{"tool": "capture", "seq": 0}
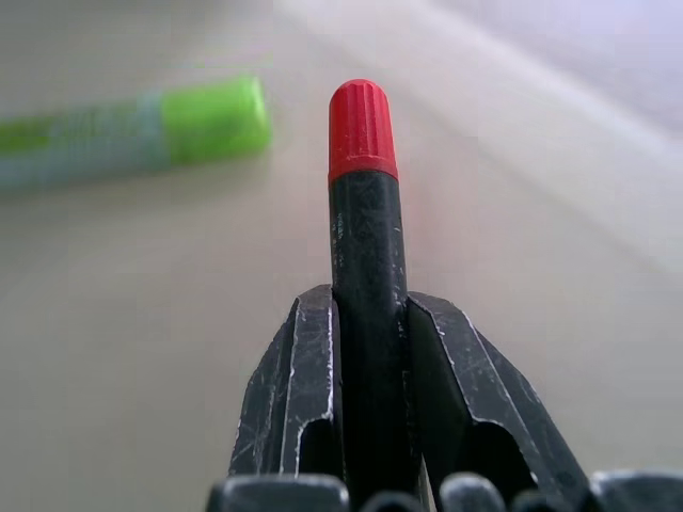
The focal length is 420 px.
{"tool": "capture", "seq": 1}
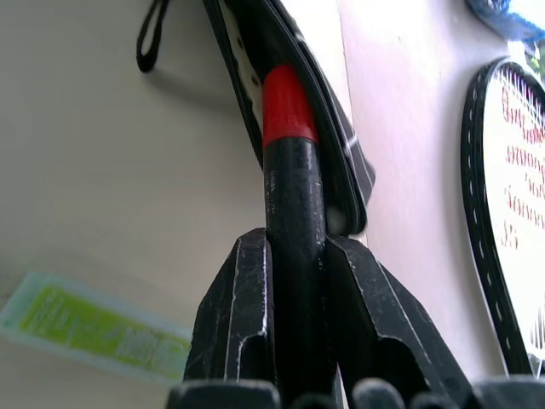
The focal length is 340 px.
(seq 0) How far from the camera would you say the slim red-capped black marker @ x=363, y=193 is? 9.7 cm
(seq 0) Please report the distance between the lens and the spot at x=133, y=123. 13.7 cm
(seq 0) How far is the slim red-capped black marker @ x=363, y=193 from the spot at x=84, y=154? 9.9 cm
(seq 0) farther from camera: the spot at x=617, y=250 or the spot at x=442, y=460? the spot at x=617, y=250
